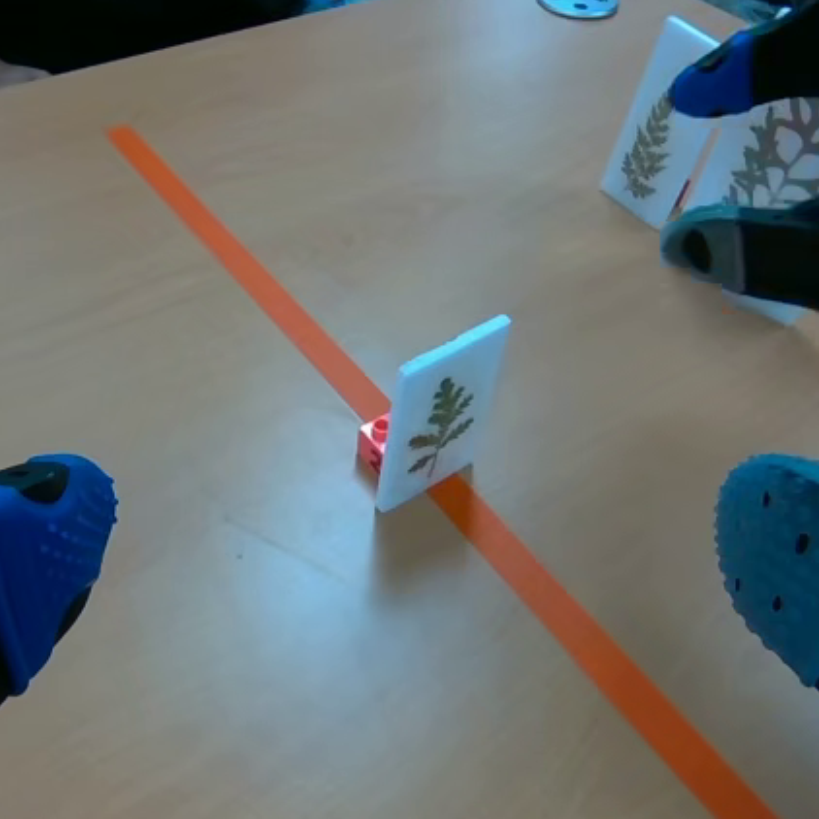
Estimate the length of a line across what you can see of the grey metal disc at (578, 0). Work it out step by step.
Physical size ~ 8.0 cm
Endpoints: (538, 0), (618, 0)
Size in the image = 618 - 538 = 80 px
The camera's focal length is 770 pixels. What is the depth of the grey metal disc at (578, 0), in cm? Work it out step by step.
Depth = focal length * physical size / size in the image = 770 * 8.0 / 80 = 77.0 cm
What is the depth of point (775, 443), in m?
0.397
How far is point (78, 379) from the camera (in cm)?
39.4
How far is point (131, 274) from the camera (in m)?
0.445
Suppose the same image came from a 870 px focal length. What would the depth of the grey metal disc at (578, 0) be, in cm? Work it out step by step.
Depth = focal length * physical size / size in the image = 870 * 8.0 / 80 = 87.0 cm
